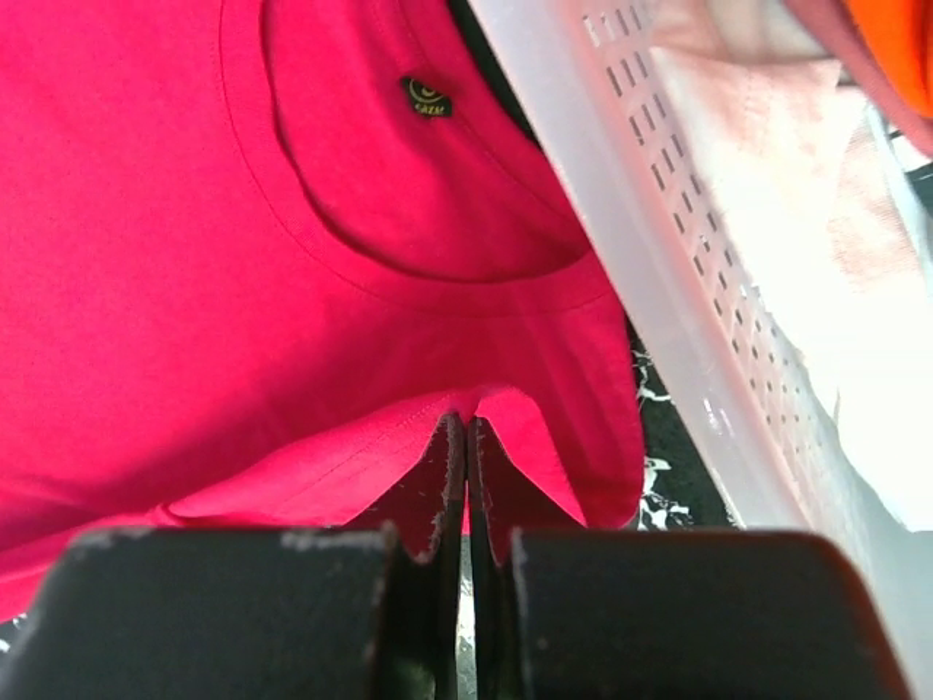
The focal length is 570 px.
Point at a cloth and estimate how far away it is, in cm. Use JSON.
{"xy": [785, 153], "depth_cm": 13.6}
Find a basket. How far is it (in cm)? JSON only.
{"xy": [575, 59], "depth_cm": 9.7}
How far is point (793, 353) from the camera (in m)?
0.166
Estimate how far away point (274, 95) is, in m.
0.215
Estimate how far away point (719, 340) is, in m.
0.109
